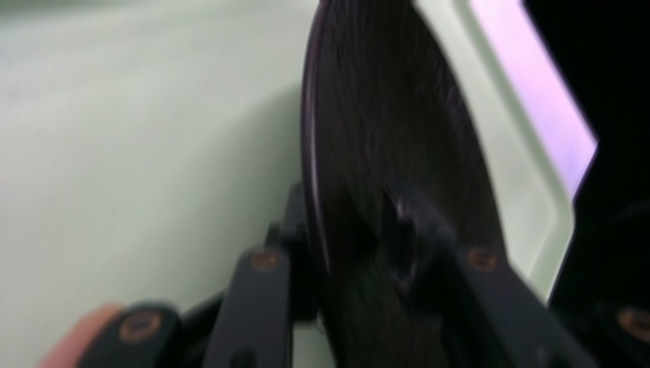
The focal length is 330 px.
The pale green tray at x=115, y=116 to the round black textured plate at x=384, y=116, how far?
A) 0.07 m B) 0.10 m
B
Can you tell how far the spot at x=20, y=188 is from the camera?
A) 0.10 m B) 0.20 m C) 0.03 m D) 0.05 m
A
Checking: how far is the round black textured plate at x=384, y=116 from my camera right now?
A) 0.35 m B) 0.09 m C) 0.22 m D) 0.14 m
D
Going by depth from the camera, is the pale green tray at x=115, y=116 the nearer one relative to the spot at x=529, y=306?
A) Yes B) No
B
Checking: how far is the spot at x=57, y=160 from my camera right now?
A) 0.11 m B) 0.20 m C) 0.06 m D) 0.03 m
A
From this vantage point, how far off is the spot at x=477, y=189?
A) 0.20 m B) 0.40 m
A
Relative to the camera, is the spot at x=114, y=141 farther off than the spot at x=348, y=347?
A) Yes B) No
A
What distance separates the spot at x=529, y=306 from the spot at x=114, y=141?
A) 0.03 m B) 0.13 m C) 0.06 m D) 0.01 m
B
